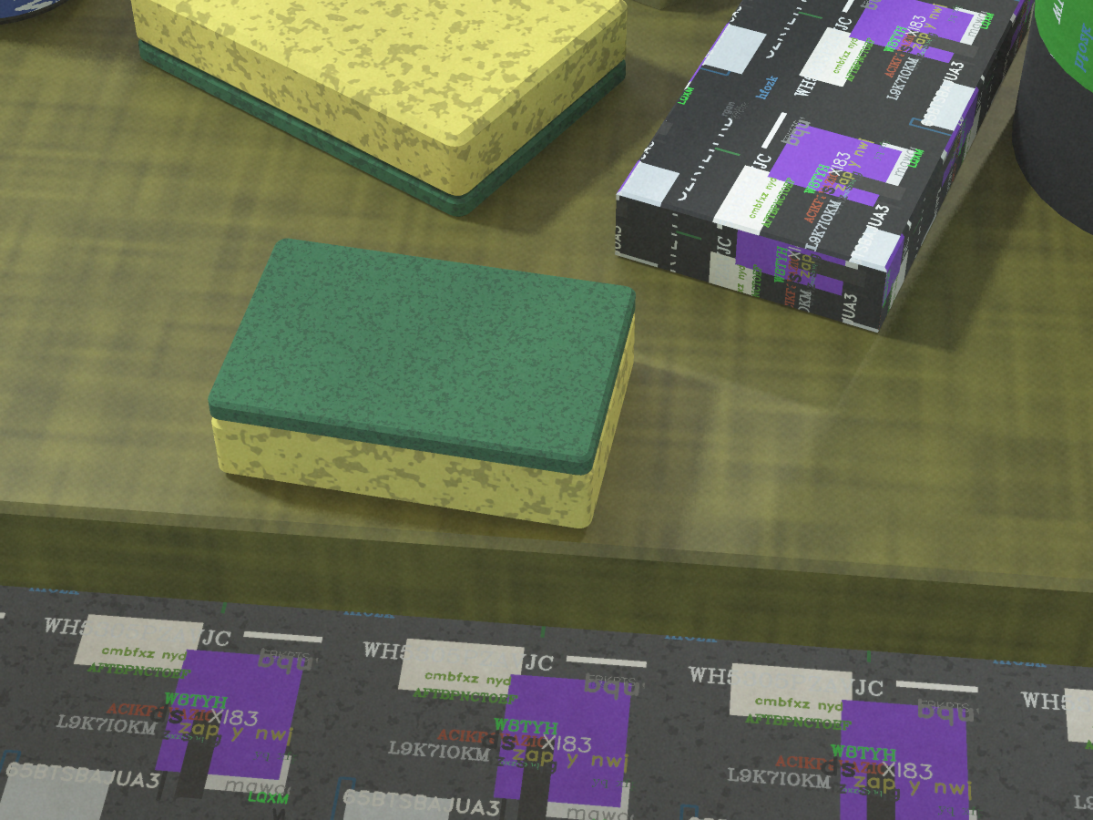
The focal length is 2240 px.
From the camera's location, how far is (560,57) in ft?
1.867

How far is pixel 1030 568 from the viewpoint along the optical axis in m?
0.485

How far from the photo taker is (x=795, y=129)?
55.4cm

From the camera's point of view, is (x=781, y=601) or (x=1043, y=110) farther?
(x=1043, y=110)

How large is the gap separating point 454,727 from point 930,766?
0.280 meters

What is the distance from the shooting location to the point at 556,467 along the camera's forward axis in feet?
1.567

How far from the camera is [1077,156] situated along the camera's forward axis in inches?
21.58

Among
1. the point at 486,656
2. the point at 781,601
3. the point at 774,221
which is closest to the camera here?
the point at 781,601

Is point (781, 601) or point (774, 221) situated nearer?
point (781, 601)

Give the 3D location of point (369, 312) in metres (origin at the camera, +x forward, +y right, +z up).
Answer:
(0.506, -0.040, 0.022)

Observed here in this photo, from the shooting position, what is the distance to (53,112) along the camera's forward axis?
0.594m

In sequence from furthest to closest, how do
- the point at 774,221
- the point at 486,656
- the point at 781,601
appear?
the point at 486,656, the point at 774,221, the point at 781,601

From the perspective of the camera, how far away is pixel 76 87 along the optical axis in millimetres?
602

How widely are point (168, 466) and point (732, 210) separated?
0.477 ft

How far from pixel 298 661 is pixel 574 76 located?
83.8 cm

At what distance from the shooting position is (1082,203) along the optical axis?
0.555m

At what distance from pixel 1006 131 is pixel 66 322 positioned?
0.246 m

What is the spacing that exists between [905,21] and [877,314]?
0.097 meters

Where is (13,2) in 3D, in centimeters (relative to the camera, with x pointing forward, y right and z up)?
(61.2, -14.5, 11.1)

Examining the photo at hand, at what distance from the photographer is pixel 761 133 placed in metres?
0.553

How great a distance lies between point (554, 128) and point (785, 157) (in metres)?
0.067

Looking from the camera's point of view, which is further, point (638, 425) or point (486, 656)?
point (486, 656)

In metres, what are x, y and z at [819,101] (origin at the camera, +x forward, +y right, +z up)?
(0.561, 0.068, 0.077)
